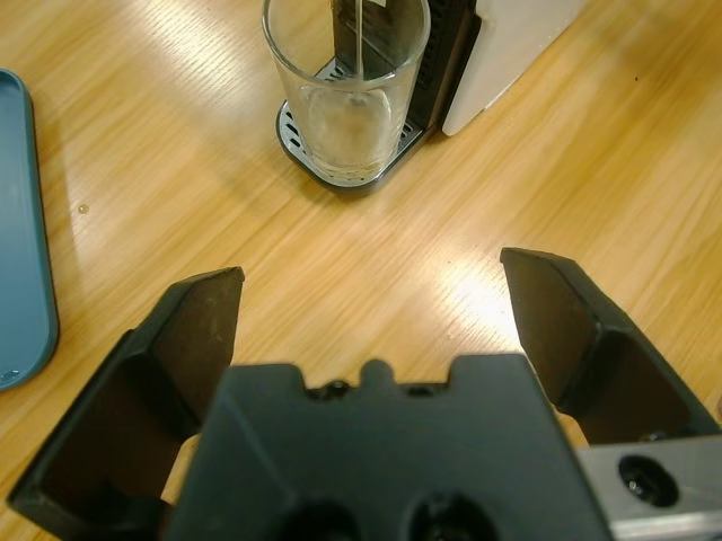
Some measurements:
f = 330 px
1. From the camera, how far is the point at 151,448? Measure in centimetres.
Around 7.6 centimetres
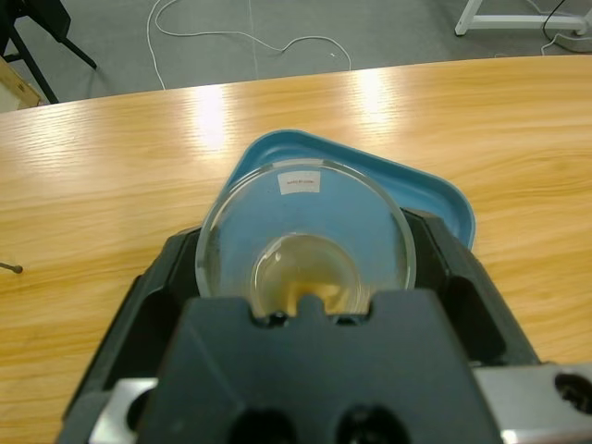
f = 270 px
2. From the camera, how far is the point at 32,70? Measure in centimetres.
Around 85.4 centimetres
